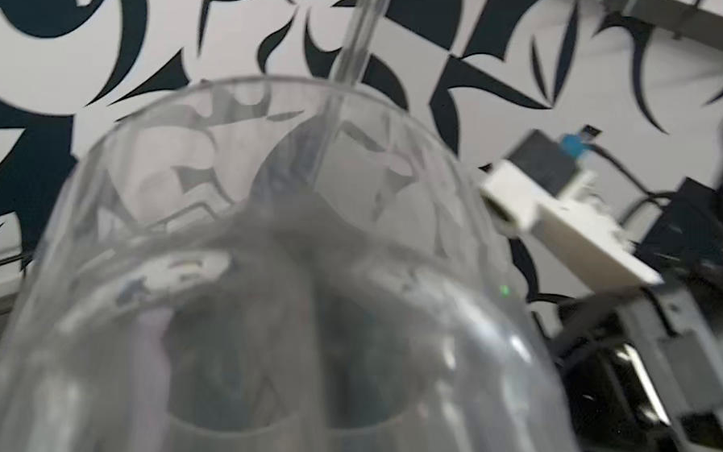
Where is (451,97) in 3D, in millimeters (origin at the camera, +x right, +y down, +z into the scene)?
(137, -198, 885)

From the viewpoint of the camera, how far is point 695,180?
749mm

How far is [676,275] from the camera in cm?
29.1

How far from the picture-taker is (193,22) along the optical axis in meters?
0.62

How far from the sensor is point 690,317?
0.851 ft

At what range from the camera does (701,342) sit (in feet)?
0.84

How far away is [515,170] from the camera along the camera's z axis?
0.30 metres

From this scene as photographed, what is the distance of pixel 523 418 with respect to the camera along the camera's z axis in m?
0.07

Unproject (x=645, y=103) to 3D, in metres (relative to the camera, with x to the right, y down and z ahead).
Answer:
(0.350, -0.153, 0.751)

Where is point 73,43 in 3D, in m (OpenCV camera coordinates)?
(-0.299, -0.177, 0.499)

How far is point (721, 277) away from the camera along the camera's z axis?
0.29 metres

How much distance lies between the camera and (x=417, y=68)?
2.961 feet
